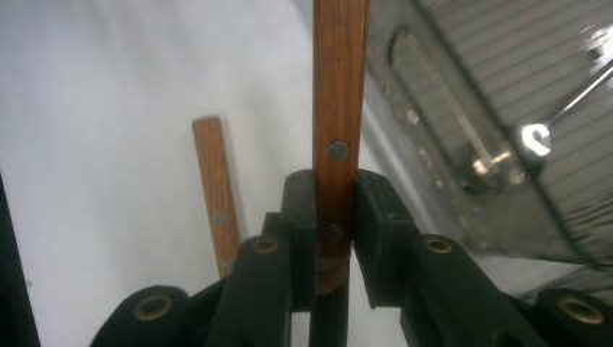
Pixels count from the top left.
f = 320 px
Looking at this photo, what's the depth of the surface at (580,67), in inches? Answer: 7.6 inches.
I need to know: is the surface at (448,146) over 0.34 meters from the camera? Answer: No.
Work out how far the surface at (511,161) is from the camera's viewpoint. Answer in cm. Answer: 10.9 centimeters.
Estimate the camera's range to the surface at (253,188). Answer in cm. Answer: 18.6 centimeters.
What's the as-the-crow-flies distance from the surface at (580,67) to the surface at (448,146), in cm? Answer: 12.2 centimeters.
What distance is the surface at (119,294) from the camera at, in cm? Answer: 17.6 centimeters.
